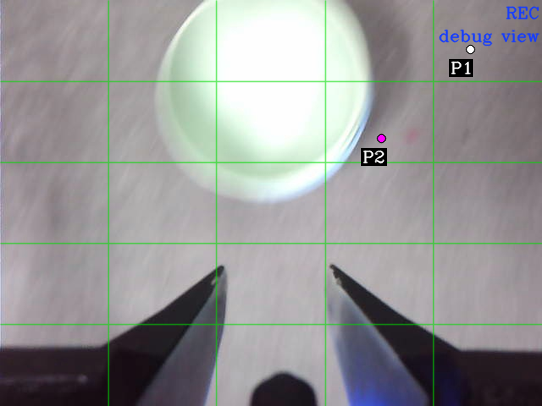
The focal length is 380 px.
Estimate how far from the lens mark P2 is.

11.8 inches, roughly.

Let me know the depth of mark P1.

Estimated at 11.2 inches.

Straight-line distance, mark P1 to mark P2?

Roughly 3.5 inches.

